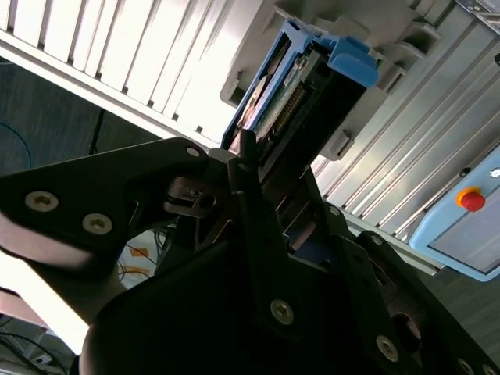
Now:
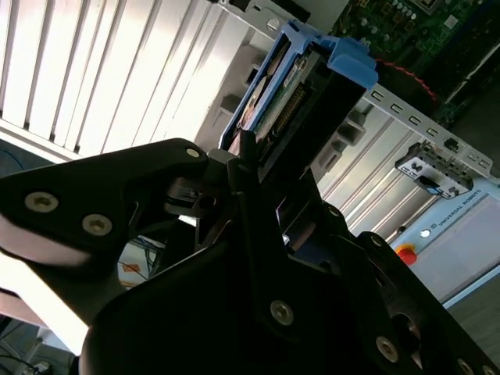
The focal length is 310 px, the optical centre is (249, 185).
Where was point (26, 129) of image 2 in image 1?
[41, 49]
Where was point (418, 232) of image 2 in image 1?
[486, 172]
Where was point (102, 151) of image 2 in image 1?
[128, 77]
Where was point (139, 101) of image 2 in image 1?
[174, 10]
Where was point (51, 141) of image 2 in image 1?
[70, 64]
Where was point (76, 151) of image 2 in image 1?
[97, 78]
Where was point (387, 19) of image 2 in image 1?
out of view
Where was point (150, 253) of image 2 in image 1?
[159, 236]
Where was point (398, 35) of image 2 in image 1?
out of view
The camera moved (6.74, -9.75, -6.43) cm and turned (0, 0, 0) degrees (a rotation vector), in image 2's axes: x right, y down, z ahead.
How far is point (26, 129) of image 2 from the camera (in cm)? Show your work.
In image 1: (41, 49)
Lens distortion: small
Corrected for the turn = (41, 49) rotated by (0, 0, 0) degrees = (41, 49)
Parallax in y = 49 - 129 = -80 px
Pixels from centre = 49 - 185 = -136 px
Depth = (focal length * move down - pixels from centre * move ahead) / parallax = (310 * (-9.75) - (-136) * (-6.43)) / (-80) = (-3022.5 - 874.48) / (-80) = -3896.98 / (-80) = 48.7 cm
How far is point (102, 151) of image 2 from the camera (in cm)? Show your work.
In image 1: (128, 77)
Lens distortion: small
Corrected for the turn = (128, 77) rotated by (0, 0, 0) degrees = (128, 77)
Parallax in y = 77 - 151 = -74 px
Pixels from centre = 77 - 185 = -108 px
Depth = (focal length * move down - pixels from centre * move ahead) / parallax = (310 * (-9.75) - (-108) * (-6.43)) / (-74) = (-3022.5 - 694.44) / (-74) = -3716.94 / (-74) = 50.2 cm
